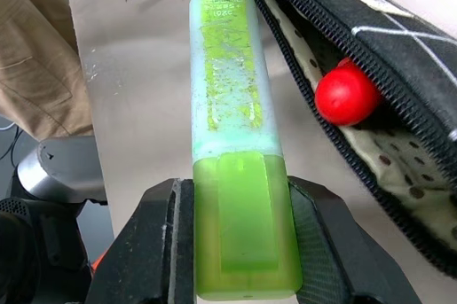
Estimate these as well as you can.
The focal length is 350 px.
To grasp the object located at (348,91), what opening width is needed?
0.7 in
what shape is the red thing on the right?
the part you can see is rounded, kind of like a ball.
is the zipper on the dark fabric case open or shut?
it's open
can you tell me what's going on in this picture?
a black gripper is around a green, highlighter-like stick with worn printing on it, above a plain greyish surface. to the right there's a dark fabric case with a spotted lining and something red in it. part of someone's tan clothing shows at the upper left.
